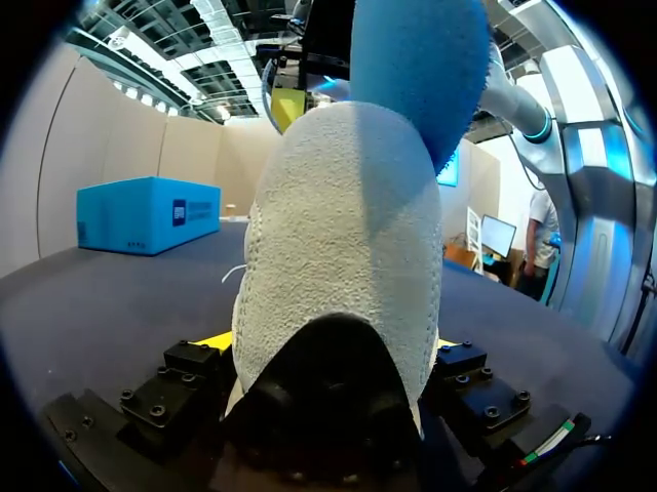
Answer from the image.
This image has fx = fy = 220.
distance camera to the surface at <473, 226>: 2.04 metres
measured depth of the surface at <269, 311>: 0.06 metres
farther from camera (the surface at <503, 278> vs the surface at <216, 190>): the surface at <503, 278>
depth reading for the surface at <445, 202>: 1.93 metres
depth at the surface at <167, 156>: 1.74 metres
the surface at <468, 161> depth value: 1.99 metres
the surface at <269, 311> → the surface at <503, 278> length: 2.64 metres
